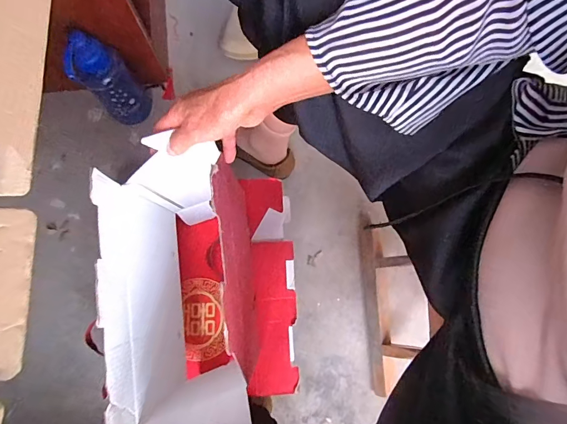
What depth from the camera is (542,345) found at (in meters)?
0.269

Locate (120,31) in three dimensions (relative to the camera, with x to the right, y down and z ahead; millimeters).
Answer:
(-296, -328, 677)

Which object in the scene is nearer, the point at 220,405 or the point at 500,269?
the point at 500,269

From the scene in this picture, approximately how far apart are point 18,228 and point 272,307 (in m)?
0.413

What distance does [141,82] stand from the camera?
0.820 meters

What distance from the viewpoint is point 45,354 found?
2.320 ft

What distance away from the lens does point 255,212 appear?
2.225ft

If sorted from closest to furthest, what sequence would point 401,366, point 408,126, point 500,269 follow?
1. point 500,269
2. point 408,126
3. point 401,366

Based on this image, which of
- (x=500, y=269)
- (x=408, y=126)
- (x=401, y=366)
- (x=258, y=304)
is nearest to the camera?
(x=500, y=269)

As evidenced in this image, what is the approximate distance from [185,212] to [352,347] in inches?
16.18

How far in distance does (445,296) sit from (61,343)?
2.321 ft

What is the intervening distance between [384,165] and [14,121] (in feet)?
1.155

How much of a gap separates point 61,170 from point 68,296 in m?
0.262

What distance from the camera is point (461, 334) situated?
344mm

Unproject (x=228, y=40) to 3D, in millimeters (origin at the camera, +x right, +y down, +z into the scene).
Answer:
(-117, -367, 794)

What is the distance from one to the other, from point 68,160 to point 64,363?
1.342ft

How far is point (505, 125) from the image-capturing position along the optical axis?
0.332 m

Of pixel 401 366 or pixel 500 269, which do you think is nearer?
pixel 500 269

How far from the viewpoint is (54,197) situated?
2.547 feet

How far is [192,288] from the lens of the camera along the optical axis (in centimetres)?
63.4

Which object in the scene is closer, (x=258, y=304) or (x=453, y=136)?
(x=453, y=136)

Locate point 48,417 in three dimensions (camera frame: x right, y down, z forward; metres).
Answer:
(-0.441, 0.386, 0.699)

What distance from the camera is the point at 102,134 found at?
79.7 cm
